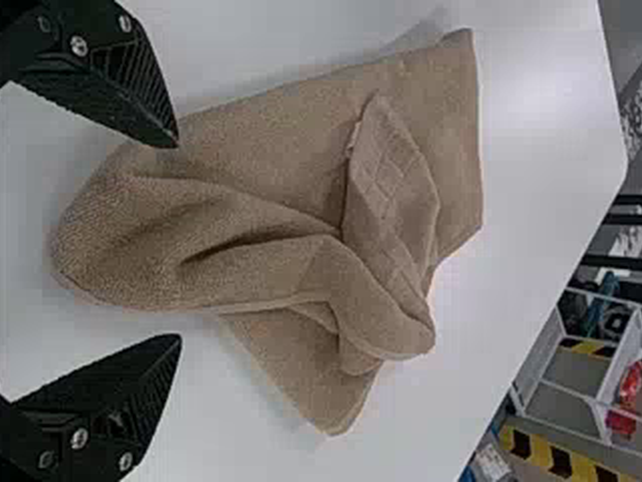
1. how far is it pixel (253, 276) to pixel (39, 258)
Report lengths in m.
Approx. 0.124 m
2. When you look at this picture and think about how far things are from the camera, which would you say is nearer, pixel (396, 260) or pixel (384, 424)?
Pixel (396, 260)
3. Which has the larger distance to the camera, pixel (336, 199) or pixel (640, 57)?
Pixel (640, 57)
4. closer one? pixel (39, 258) / pixel (253, 276)
Pixel (39, 258)
5. Estimate the camera's range to pixel (259, 95). Report lengths in m.
Approx. 0.321 m
6. Find the distance between pixel (259, 95) and pixel (384, 424). Report lengths in m.
Approx. 0.327 m
